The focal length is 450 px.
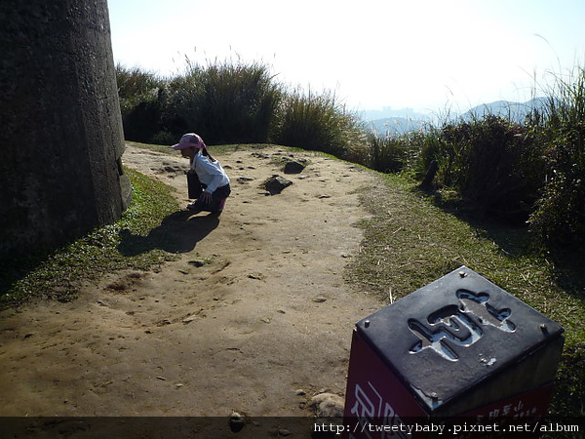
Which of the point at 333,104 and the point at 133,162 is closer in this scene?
the point at 133,162

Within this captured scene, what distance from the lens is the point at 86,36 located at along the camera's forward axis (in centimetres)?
379

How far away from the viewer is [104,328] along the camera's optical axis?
2871 millimetres

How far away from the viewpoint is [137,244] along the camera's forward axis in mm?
4234

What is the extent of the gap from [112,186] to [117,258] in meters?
0.81

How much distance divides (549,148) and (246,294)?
122 inches

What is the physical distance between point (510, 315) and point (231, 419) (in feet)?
4.35

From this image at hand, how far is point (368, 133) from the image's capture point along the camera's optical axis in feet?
37.0

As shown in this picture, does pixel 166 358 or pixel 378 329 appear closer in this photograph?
pixel 378 329

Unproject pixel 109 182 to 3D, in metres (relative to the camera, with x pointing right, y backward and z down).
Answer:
(-1.74, -4.28, -0.35)

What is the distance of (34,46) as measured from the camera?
330 centimetres

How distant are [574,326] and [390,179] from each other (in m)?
4.19

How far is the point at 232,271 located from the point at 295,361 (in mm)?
1413

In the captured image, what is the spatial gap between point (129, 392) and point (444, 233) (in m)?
3.19

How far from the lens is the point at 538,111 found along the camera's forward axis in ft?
18.1

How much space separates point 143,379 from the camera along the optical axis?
2379 mm

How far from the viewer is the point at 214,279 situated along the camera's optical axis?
12.2ft

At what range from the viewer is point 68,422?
2.05m

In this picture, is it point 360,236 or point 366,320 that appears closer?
point 366,320

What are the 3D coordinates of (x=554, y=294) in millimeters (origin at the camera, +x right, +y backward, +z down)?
(1800, -3092, 513)

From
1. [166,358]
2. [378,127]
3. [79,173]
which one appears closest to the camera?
[166,358]

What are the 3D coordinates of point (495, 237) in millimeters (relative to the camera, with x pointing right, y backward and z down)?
(1904, -4211, 169)

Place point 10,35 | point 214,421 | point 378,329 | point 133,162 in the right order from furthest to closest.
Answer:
point 133,162 > point 10,35 > point 214,421 > point 378,329
